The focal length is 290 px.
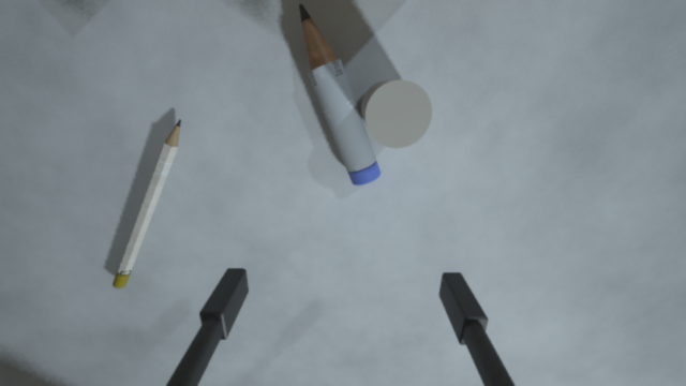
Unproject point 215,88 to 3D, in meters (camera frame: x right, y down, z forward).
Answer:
(-0.072, -0.059, 0.165)

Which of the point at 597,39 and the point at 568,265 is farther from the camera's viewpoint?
the point at 568,265

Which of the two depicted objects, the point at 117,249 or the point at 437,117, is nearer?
the point at 437,117

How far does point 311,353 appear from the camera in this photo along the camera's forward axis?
0.239m

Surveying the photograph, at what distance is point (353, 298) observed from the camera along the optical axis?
0.218 metres

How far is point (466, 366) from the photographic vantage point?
243mm

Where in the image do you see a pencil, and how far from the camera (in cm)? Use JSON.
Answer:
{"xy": [148, 206], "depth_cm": 18.4}

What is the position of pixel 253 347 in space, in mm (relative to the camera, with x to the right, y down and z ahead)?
(-73, 127, 238)

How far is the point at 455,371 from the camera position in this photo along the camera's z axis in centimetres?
24.5

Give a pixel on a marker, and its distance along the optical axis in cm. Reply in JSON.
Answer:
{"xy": [339, 105], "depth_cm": 15.0}

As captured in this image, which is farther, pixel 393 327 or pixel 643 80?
pixel 393 327

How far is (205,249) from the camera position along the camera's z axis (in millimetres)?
204

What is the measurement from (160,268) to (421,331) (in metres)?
0.203

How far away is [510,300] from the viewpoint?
0.713ft

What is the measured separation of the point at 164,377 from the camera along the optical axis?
0.251 m

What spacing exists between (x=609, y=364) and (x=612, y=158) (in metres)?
0.183

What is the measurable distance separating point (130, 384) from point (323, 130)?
0.924ft

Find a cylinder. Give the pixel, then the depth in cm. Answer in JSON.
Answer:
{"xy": [397, 113], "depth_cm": 13.1}

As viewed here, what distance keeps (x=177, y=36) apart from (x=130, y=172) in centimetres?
8.8

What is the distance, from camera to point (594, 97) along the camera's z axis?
0.164 metres
